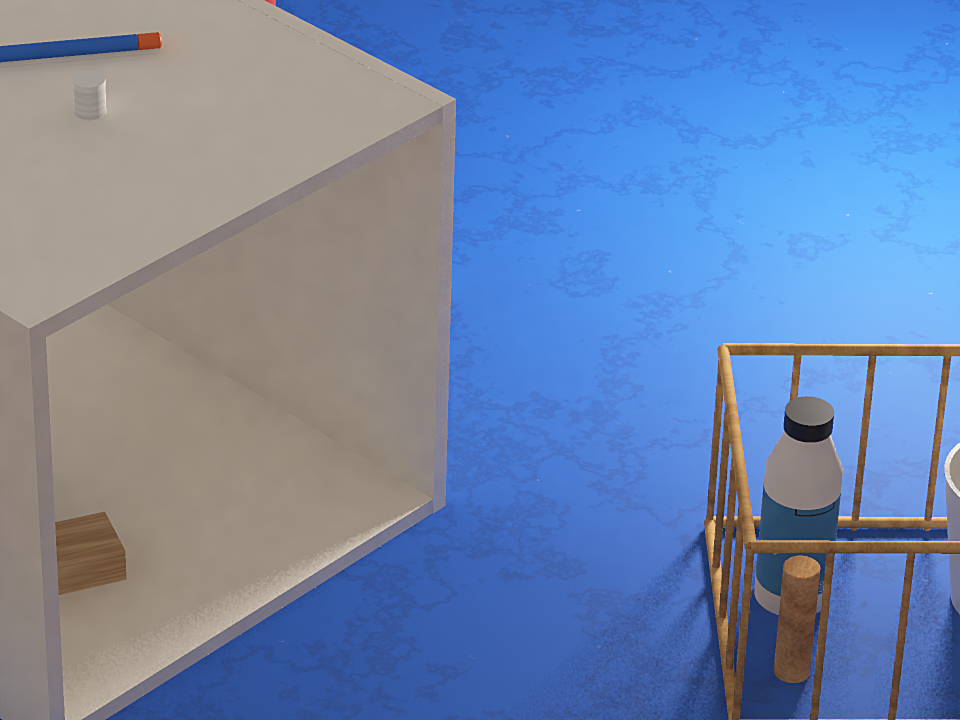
**Question:** Work out how far the cylinder at (796, 619) is from pixel (115, 172).
**Answer:** About 0.49 m

**Question:** Work out how far the bottle at (799, 494) is from pixel (887, 399).
**Answer:** About 0.27 m

**Question:** Work out how far pixel (184, 268) is from pixel (91, 616).
**Answer:** About 0.29 m

**Question:** Work out how far pixel (159, 648) is from pixel (442, 429).
**Answer:** About 0.24 m

**Question:** In this picture, how far from the camera is the cylinder at (796, 619)?
**Answer:** About 2.28 m

